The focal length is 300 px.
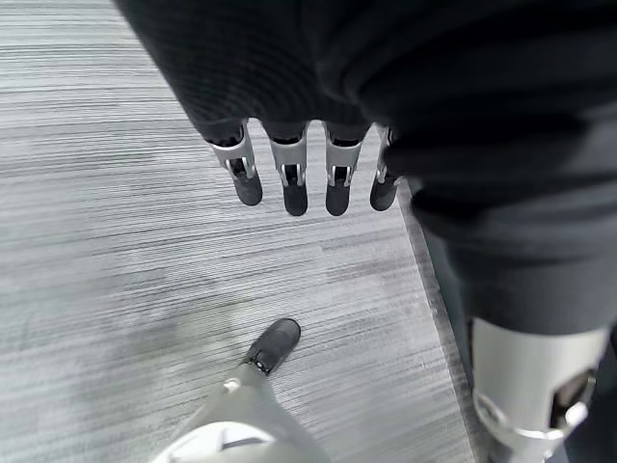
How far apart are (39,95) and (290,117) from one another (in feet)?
2.25

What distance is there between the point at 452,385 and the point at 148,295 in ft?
1.93

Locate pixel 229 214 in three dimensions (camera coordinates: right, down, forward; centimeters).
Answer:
(-15.8, -6.3, 55.6)

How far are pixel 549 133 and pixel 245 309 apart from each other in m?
0.53

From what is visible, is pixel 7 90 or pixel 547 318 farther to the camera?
pixel 7 90

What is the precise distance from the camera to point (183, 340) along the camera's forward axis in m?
0.51

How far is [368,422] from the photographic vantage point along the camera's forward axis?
0.55m

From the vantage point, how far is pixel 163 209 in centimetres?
53.4

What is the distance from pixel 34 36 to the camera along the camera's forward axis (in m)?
0.54

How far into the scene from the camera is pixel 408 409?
569 millimetres

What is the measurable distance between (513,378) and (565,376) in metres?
0.01

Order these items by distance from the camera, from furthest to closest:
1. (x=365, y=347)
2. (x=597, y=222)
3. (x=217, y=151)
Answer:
(x=365, y=347), (x=217, y=151), (x=597, y=222)

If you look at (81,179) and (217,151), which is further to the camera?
(81,179)

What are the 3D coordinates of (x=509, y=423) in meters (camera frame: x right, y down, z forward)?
(0.057, 0.051, 0.088)

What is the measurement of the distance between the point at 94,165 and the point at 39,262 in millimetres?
182

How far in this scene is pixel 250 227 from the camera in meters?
0.56

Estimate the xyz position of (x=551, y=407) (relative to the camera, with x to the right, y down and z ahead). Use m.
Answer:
(0.063, 0.042, 0.080)

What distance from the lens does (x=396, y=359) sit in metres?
0.58

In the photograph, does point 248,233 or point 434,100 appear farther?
point 248,233

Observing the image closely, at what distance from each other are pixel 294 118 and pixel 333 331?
519mm

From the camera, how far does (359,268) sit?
0.60 m

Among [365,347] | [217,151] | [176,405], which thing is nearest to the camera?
[217,151]

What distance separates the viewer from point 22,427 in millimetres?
447
